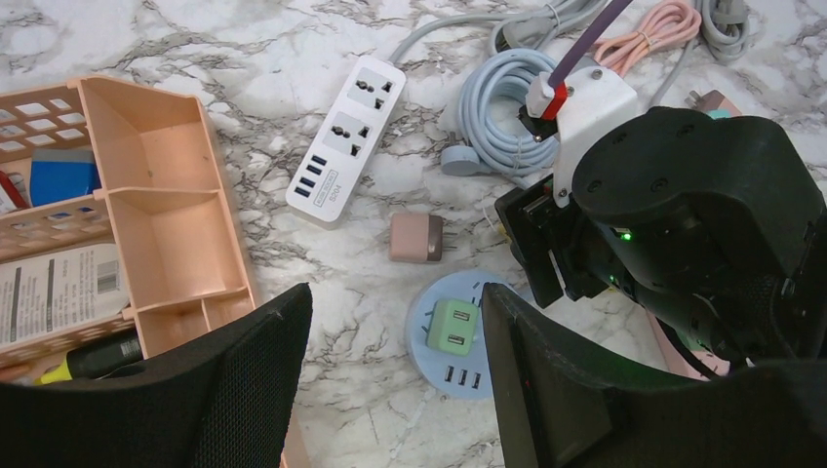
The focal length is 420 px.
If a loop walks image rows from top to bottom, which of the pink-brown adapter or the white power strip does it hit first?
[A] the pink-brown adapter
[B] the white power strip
[B]
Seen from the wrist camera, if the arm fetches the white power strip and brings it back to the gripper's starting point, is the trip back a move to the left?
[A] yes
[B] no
[B]
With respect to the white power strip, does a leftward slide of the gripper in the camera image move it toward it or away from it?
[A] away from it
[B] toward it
[B]
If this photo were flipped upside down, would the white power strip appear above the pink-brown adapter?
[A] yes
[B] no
[B]
